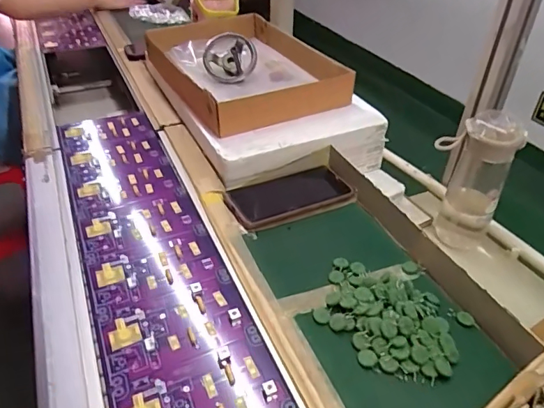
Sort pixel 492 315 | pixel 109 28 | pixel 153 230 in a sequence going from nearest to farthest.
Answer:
pixel 492 315 < pixel 153 230 < pixel 109 28

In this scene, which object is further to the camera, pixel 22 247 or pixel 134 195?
pixel 22 247

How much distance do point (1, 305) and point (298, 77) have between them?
133.0 centimetres

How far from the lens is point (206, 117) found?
2.402 ft

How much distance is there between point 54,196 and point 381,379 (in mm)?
473

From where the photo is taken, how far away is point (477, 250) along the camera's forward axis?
0.70m

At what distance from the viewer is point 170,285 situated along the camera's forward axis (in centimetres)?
49.7

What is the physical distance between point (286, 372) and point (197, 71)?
62.4 centimetres

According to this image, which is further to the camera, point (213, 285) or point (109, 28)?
point (109, 28)

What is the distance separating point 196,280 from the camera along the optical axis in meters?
0.50

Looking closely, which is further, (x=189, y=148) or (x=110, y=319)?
(x=189, y=148)

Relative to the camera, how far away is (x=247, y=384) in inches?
16.21

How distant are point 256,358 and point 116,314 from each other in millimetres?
152

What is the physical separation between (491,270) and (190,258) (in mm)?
464

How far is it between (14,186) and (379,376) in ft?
5.94

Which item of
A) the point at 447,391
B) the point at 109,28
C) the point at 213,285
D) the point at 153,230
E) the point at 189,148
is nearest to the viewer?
the point at 447,391

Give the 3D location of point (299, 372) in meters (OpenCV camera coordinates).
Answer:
(0.025, 0.149, 0.414)

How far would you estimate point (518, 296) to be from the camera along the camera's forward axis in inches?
26.91

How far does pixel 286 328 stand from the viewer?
442 millimetres

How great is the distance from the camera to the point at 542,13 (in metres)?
1.60

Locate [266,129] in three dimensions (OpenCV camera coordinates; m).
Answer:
(-0.009, -0.113, 0.680)

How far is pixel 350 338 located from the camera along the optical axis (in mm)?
433

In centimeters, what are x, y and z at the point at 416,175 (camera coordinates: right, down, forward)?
(27.3, -5.5, 85.1)
